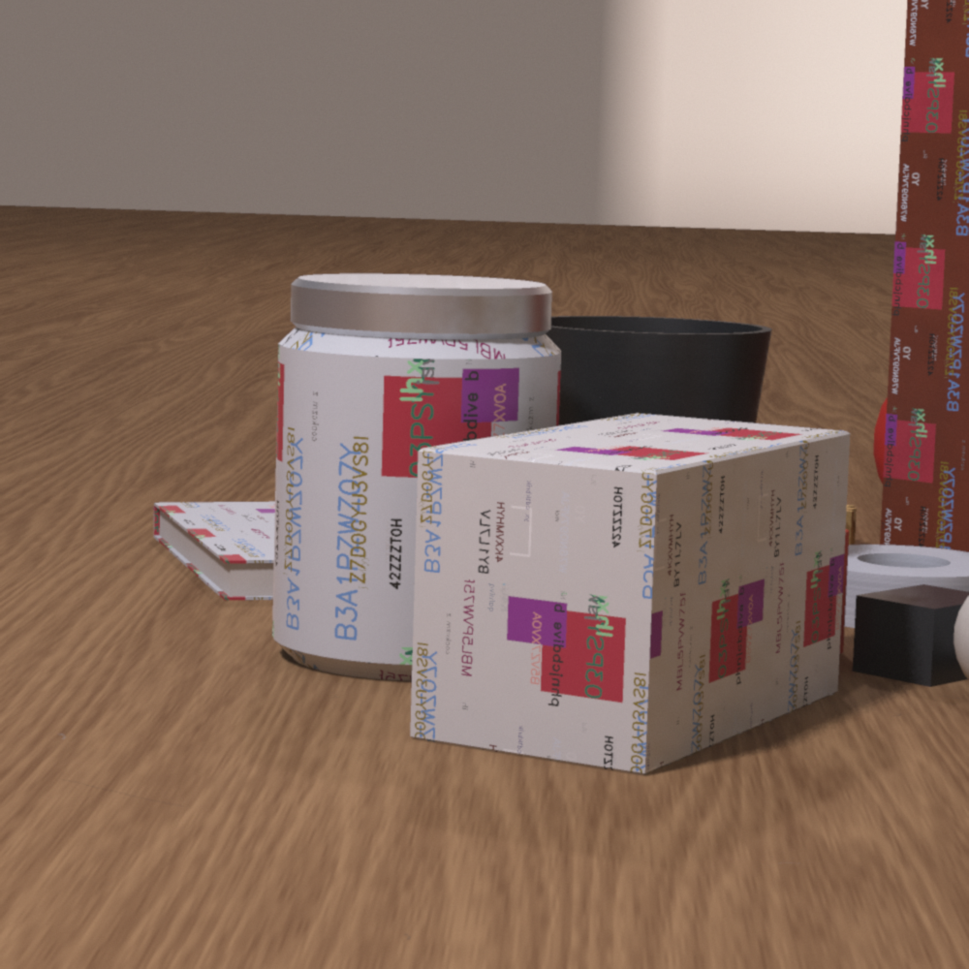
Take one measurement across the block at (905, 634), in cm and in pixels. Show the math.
Actual size: about 3.1 cm
Opposite edges: (854, 634), (954, 635)
Size in the image = sqrt((954 - 854)^2 + (635 - 634)^2) = 100 px
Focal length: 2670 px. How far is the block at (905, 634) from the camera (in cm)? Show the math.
Distance from the camera = focal length * actual size / size in the image = 2670 * 3.1 / 100 = 82.8 cm
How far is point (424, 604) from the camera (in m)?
0.70
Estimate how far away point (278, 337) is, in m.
2.10
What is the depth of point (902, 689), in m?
0.79
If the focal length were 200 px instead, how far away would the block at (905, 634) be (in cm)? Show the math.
Distance from the camera = focal length * actual size / size in the image = 200 * 3.1 / 100 = 6.2 cm
